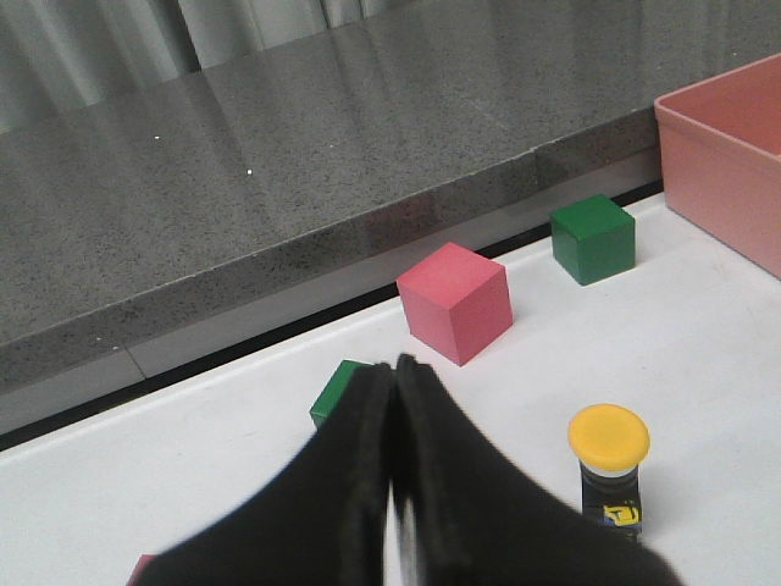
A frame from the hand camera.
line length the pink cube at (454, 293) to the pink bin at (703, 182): 226mm.
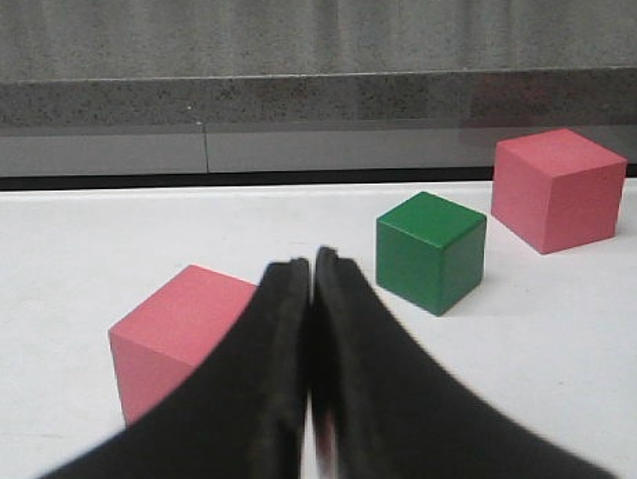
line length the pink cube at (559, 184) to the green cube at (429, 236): 106mm.
